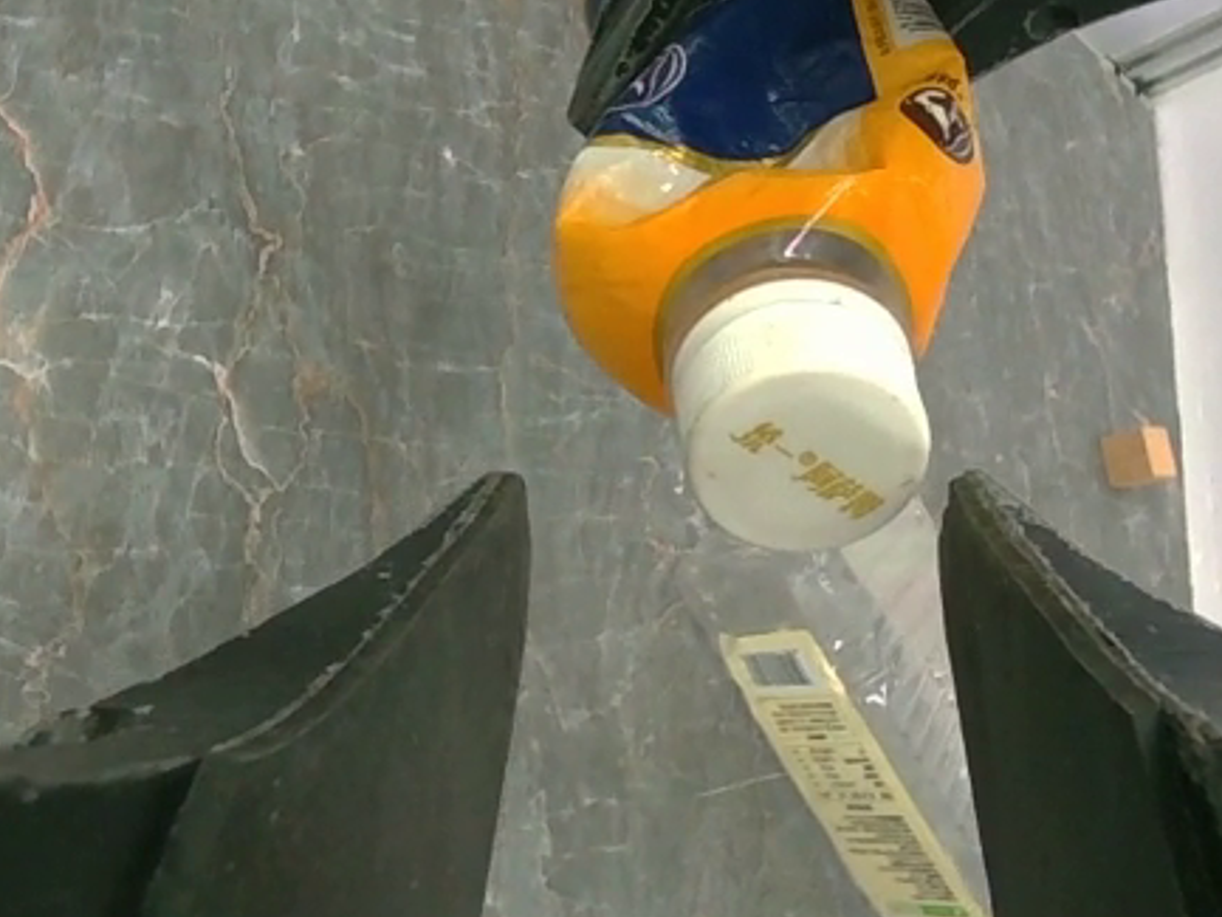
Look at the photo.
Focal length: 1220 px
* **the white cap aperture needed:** 28 mm
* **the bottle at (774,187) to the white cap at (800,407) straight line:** 36 mm
